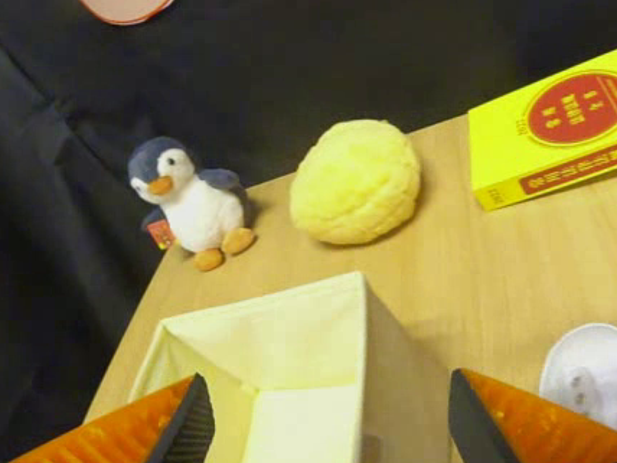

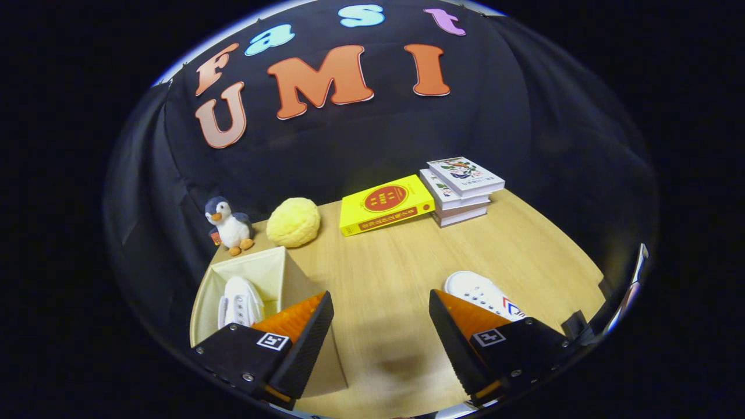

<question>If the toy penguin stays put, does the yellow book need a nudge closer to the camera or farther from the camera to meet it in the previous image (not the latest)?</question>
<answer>farther</answer>
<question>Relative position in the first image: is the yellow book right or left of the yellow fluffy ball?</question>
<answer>right</answer>
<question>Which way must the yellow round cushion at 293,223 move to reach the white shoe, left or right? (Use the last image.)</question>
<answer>right</answer>
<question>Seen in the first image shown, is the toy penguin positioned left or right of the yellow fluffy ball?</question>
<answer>left</answer>
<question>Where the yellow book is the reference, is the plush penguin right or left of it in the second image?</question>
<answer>left</answer>
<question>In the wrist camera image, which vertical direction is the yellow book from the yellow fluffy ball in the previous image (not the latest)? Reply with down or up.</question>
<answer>up</answer>
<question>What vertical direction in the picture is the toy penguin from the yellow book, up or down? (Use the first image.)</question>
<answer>down</answer>
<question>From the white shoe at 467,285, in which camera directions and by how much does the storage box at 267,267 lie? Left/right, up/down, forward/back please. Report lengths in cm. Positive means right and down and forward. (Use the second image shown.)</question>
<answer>[-33.4, -4.2, -1.7]</answer>
